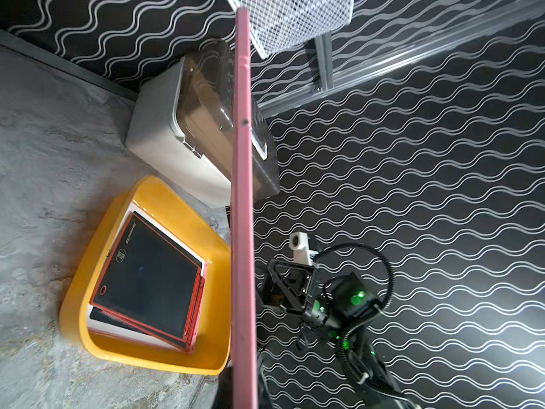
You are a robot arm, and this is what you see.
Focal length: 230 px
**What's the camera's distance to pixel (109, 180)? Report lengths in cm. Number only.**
34.2

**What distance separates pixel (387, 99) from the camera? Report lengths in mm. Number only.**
680

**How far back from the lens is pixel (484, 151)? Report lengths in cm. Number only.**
62.0

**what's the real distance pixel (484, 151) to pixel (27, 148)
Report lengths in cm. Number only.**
90.1

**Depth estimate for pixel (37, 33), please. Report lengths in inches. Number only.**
11.1

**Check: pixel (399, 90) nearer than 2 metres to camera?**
yes

